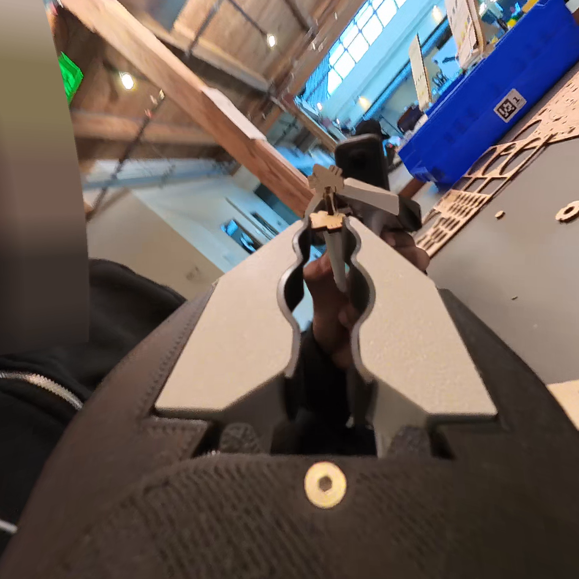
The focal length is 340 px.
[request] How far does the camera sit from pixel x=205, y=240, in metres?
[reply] ~4.752 m.
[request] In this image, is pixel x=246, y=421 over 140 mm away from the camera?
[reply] No.
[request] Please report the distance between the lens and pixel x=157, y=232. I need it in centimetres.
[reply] ~452.5 cm.
